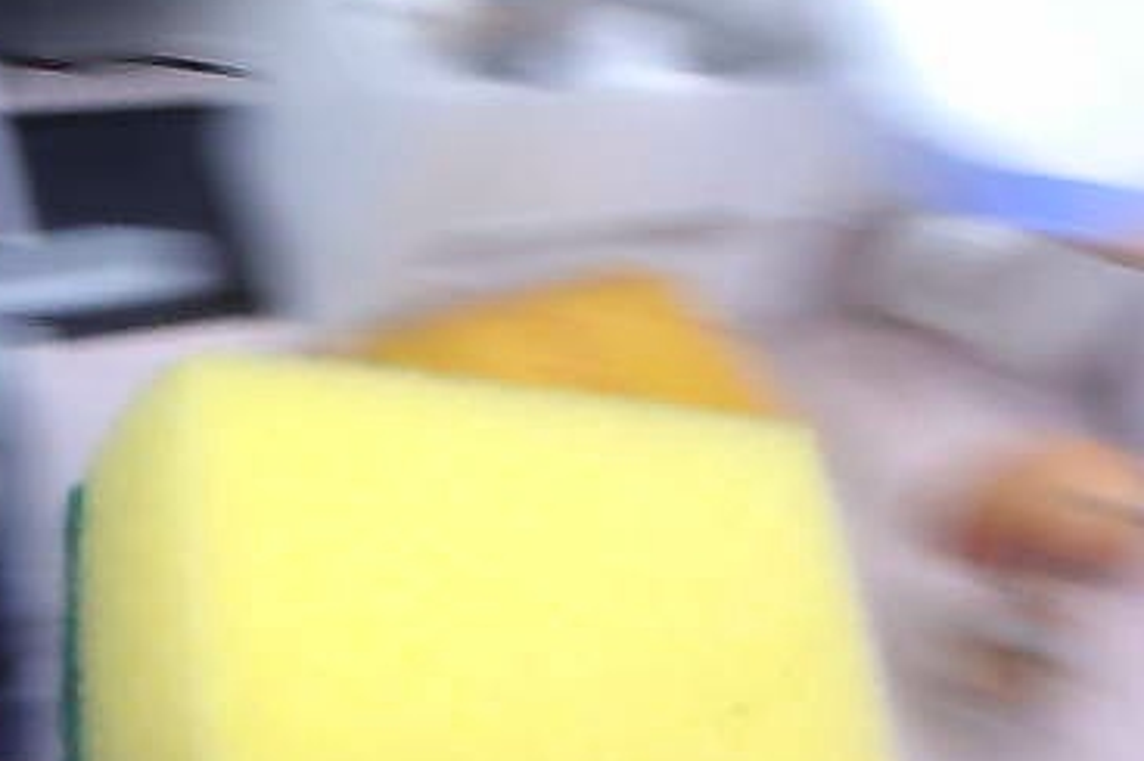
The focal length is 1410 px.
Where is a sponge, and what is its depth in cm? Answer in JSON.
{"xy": [405, 616], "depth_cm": 10.8}
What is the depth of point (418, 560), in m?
0.11
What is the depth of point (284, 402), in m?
0.11
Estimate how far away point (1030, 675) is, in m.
0.40
